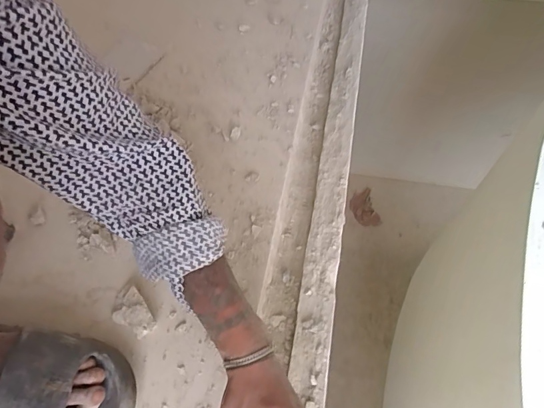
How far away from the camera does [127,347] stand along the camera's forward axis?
1.605 feet

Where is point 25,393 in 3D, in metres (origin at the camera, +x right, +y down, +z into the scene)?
(-0.255, 0.195, 0.402)

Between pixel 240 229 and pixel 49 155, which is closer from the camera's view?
pixel 49 155

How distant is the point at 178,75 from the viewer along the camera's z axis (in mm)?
769

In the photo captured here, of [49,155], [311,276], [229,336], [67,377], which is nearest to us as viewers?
[49,155]

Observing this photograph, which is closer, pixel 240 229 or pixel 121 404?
pixel 121 404

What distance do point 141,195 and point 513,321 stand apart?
108.1cm

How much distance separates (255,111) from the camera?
70.9 centimetres

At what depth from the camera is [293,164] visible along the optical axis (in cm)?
68.6

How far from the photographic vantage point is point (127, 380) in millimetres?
435

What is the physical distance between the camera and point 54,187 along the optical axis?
1.063ft

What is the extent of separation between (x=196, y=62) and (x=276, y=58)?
0.527 feet

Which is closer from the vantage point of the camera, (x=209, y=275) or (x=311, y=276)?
(x=209, y=275)

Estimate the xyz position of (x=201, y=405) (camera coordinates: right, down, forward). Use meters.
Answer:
(-0.082, 0.234, 0.452)

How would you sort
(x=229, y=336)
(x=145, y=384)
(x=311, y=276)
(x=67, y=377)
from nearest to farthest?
(x=229, y=336)
(x=67, y=377)
(x=145, y=384)
(x=311, y=276)

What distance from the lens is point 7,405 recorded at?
39.2 centimetres

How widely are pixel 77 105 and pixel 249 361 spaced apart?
0.866 feet

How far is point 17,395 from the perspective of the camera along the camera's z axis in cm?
40.0

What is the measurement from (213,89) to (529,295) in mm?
858

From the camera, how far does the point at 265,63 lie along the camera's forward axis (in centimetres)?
78.0

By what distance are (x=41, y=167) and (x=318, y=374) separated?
398 mm

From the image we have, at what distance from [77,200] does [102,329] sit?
0.23 metres

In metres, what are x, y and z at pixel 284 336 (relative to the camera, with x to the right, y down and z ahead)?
(0.018, 0.189, 0.554)
